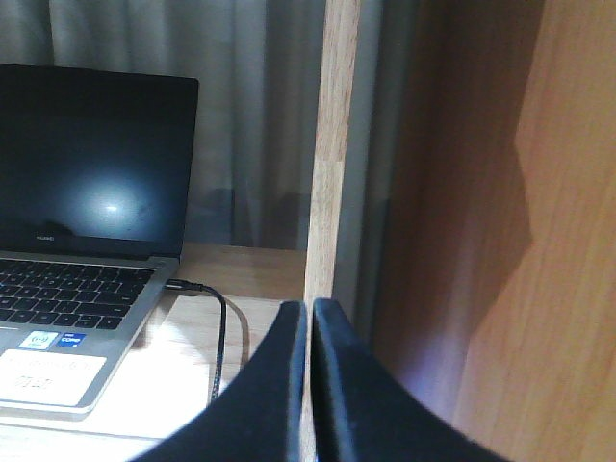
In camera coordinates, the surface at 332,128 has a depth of 235 mm.
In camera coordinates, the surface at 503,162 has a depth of 376 mm.
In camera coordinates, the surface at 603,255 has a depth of 274 mm.
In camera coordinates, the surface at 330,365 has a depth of 86 mm.
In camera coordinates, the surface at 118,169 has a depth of 554 mm.
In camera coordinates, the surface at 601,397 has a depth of 274 mm.
